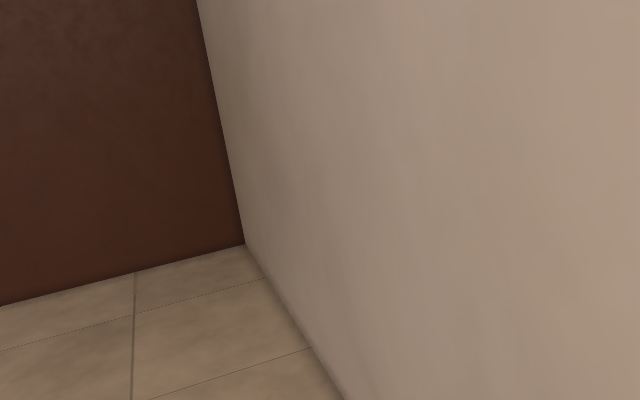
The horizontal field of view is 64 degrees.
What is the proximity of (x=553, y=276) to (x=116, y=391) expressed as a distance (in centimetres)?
105.2

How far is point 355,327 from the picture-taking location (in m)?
0.80

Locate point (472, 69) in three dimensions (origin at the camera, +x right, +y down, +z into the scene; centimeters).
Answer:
(11.0, -9.4, 36.8)

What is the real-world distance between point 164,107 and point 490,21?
1.52 meters

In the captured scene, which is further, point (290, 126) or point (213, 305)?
point (213, 305)

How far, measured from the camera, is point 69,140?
163.7 centimetres

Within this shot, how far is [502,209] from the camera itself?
0.37 meters

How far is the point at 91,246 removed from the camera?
1.73 metres

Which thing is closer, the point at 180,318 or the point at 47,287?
the point at 180,318

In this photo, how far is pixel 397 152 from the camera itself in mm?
514

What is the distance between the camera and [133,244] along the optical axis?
5.819 ft

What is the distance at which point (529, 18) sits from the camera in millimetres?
304

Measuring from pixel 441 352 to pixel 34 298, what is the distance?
1610 millimetres

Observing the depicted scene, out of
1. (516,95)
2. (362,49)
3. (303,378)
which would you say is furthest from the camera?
(303,378)

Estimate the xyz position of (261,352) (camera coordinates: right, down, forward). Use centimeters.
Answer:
(-13.6, 35.4, 117.9)

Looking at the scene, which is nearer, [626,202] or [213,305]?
[626,202]

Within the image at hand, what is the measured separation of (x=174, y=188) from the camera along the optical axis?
1.78m

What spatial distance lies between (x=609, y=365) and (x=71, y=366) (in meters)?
1.26

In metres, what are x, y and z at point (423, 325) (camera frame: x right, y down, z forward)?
(0.112, 0.136, 0.551)

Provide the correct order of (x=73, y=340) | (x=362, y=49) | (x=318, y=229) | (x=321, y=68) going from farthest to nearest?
(x=73, y=340), (x=318, y=229), (x=321, y=68), (x=362, y=49)

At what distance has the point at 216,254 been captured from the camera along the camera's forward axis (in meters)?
1.85

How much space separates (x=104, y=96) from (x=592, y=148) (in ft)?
5.35

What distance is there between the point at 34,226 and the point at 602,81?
5.804 ft
